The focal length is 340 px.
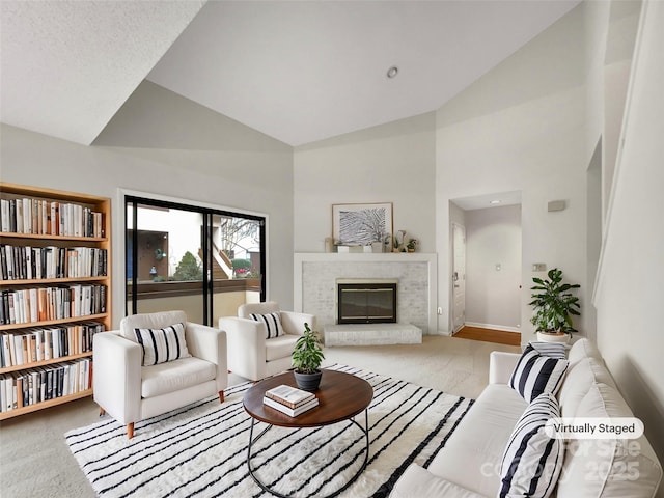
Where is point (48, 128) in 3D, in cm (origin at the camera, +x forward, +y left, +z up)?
(286, 236, 101)

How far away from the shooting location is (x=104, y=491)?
6.14 ft

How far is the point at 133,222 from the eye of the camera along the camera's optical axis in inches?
145

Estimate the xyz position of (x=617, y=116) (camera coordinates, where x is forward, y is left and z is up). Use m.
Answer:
(2.76, -2.30, 1.07)

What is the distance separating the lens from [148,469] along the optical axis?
80.7 inches

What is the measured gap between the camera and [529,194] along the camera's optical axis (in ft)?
15.4

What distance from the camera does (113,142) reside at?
350 centimetres

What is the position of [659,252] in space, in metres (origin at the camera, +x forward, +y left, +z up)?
(1.28, -1.22, -0.01)

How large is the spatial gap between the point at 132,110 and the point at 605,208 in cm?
471

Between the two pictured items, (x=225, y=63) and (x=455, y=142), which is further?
(x=455, y=142)

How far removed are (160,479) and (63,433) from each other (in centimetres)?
114

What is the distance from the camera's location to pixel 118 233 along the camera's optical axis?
3479mm

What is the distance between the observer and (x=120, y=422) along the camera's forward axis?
2.51 meters

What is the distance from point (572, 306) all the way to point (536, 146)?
2136 millimetres

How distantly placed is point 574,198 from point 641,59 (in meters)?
3.14

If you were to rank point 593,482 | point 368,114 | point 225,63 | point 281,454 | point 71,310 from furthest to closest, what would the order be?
point 368,114 > point 225,63 > point 71,310 > point 281,454 > point 593,482

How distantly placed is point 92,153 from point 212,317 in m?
2.28

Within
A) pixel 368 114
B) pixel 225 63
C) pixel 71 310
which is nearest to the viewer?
pixel 71 310

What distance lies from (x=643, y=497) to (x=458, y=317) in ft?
18.0

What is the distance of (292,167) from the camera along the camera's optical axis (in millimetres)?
5863

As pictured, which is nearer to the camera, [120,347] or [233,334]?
[120,347]

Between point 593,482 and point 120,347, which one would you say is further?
point 120,347

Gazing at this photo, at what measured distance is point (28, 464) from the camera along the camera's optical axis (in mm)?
2158
